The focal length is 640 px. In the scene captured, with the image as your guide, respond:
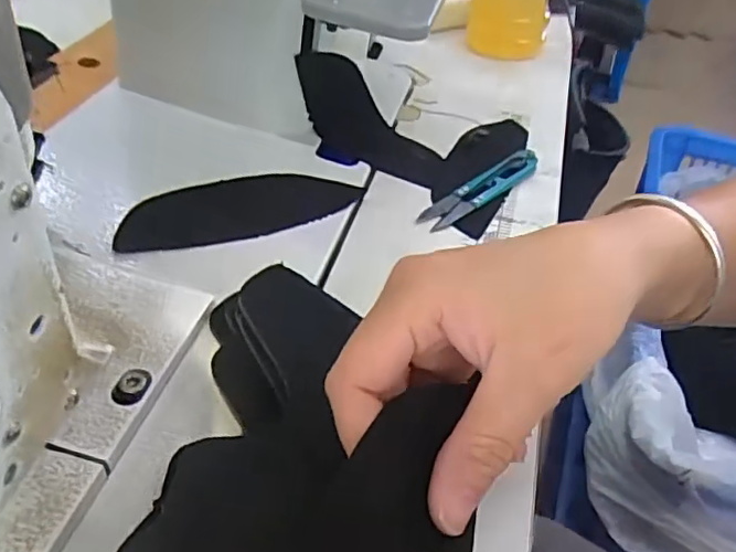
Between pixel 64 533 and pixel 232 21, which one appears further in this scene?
pixel 232 21

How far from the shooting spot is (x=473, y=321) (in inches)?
7.51

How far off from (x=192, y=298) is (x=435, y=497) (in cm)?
16.6

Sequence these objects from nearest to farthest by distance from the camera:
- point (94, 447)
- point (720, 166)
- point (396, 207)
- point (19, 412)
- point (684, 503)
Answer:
point (19, 412), point (94, 447), point (396, 207), point (684, 503), point (720, 166)

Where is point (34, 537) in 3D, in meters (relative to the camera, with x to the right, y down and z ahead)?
(-0.108, 0.086, 0.208)

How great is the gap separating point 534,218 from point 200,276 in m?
0.20

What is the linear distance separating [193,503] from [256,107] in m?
0.32

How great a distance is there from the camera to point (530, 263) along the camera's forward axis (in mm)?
199

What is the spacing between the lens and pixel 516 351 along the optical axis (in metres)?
0.19

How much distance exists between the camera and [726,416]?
71.2cm

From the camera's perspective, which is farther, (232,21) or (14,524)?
(232,21)

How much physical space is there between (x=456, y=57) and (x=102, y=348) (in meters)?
0.42

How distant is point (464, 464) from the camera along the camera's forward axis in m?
0.18

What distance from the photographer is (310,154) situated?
0.43 metres

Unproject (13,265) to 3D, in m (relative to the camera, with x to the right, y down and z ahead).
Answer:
(-0.099, -0.002, 0.188)

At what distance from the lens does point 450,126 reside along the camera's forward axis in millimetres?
473

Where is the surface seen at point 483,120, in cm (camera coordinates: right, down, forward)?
(8.6, -11.1, 47.9)

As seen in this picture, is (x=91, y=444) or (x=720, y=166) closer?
(x=91, y=444)

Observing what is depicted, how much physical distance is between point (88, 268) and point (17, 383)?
4.20 inches

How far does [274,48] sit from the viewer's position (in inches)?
17.18

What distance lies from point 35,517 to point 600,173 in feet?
1.66

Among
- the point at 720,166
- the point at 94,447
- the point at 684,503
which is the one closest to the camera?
the point at 94,447

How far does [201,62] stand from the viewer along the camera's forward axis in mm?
448
